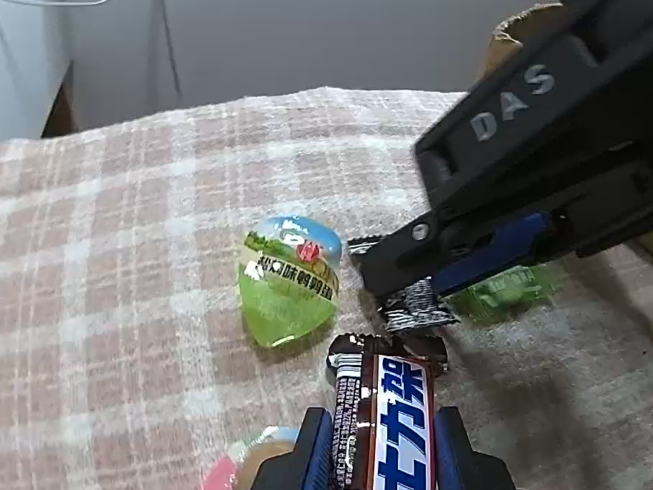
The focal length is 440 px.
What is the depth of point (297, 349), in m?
0.153
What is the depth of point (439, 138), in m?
0.089
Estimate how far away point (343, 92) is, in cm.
24.1
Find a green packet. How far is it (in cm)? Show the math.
Position in the image: (289, 259)
Endpoints: (238, 281), (337, 281)
Apparent size = 337 - 238 = 99 px
Physical size ≈ 3.6 cm
Depth = focal length × physical size / apparent size = 440 × 3.6 / 99 = 16.0 cm
